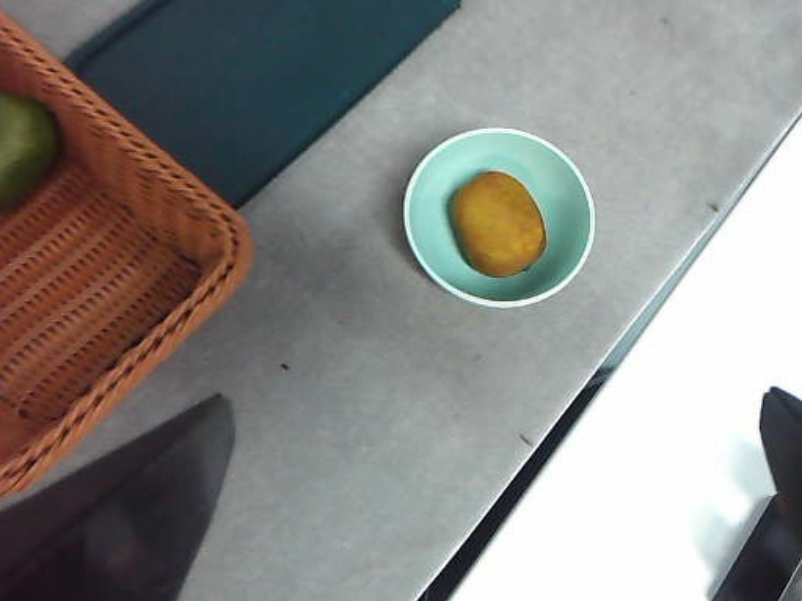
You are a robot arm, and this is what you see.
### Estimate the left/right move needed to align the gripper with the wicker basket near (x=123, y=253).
left 237mm

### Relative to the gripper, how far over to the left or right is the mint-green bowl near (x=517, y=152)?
right 10mm

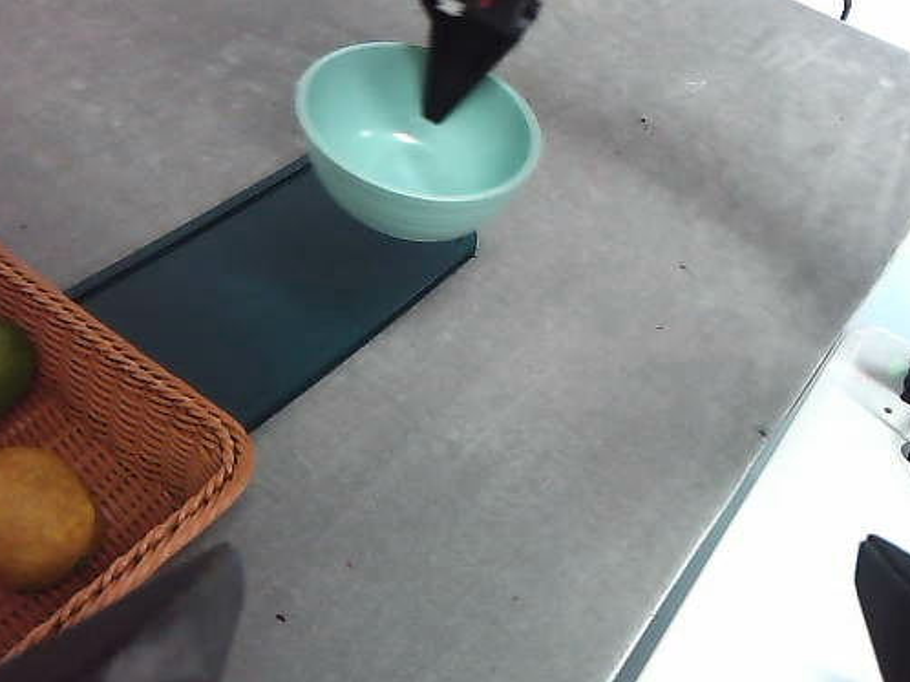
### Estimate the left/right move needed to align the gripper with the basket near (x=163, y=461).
left 210mm

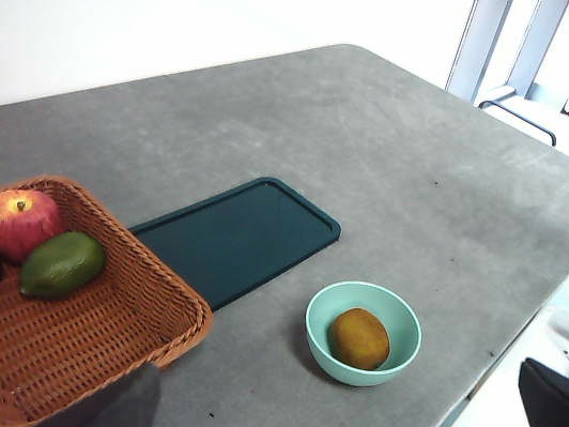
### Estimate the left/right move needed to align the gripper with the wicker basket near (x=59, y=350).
left 263mm

